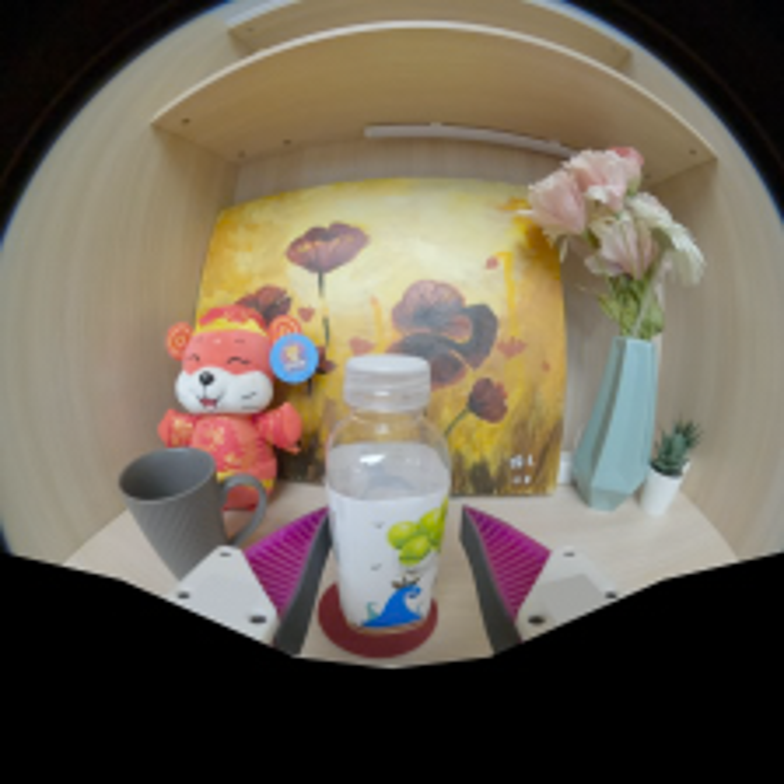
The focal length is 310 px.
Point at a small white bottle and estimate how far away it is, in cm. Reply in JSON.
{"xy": [386, 467], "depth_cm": 12.6}
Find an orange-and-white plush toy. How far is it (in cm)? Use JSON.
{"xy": [225, 386], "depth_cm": 26.1}
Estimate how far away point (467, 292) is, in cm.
32.6
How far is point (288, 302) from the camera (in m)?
0.355
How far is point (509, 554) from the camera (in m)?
0.105
